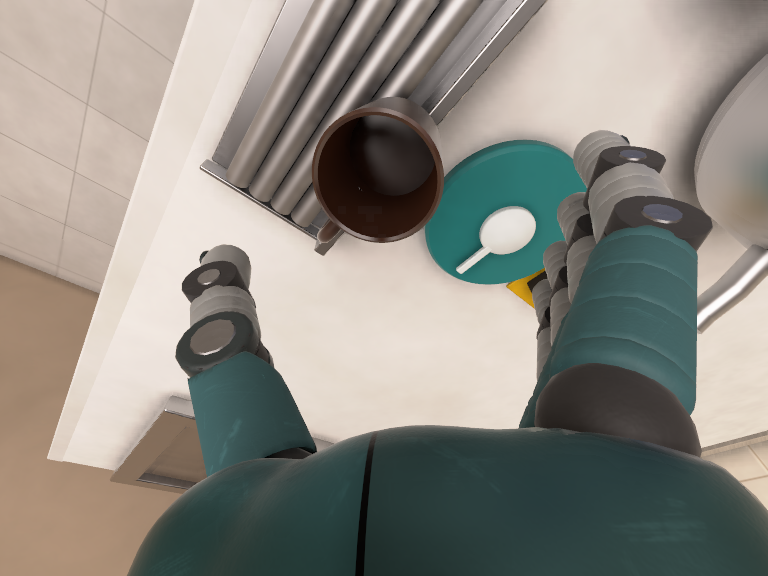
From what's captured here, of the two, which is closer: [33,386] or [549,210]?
[549,210]

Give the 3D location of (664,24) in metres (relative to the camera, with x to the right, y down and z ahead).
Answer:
(0.223, -0.210, 0.257)

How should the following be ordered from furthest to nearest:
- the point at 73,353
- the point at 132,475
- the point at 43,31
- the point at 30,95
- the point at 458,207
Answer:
the point at 73,353
the point at 30,95
the point at 43,31
the point at 132,475
the point at 458,207

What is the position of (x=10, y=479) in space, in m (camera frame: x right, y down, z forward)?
(-1.323, 0.678, 1.143)

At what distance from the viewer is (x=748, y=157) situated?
25.1 centimetres

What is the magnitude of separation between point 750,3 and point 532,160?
0.180 m

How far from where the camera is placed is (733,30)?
10.22 inches

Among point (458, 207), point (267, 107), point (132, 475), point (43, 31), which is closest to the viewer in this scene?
point (267, 107)

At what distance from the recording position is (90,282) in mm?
1614

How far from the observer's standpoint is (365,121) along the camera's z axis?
26.3 centimetres

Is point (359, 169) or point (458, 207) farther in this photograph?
point (458, 207)

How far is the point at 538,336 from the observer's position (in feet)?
0.466

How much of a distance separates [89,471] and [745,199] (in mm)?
1950

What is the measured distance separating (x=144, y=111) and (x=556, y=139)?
132.5cm

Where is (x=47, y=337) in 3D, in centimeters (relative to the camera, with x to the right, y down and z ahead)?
(-149.3, 22.0, 143.1)

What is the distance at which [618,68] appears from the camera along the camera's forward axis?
0.907ft

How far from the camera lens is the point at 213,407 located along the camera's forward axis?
0.081 m

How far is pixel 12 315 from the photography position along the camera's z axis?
1398 mm

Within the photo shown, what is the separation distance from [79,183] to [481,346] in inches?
63.54

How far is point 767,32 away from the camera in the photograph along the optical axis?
0.261 meters

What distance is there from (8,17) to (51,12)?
13.0cm

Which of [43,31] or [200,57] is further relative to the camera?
[43,31]

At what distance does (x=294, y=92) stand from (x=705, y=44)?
0.339 m
